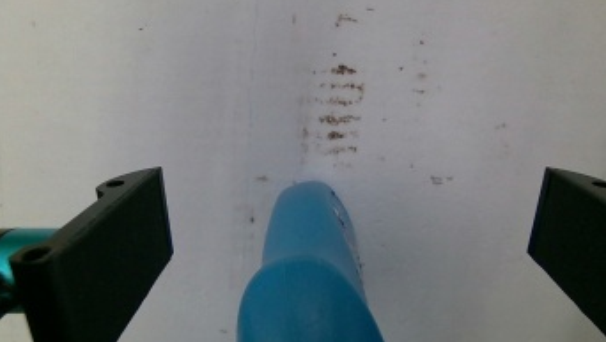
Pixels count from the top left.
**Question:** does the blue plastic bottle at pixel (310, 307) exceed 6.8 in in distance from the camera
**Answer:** No.

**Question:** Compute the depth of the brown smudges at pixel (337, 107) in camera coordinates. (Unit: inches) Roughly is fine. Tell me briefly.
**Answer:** Estimated at 10 in.

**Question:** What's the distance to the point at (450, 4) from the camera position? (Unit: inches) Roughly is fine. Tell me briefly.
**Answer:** 10 in.

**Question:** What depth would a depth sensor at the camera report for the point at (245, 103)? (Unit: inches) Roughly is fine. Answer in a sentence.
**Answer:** Its depth is about 10 in.

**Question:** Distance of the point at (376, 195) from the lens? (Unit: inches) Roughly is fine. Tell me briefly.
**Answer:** Roughly 11 in.

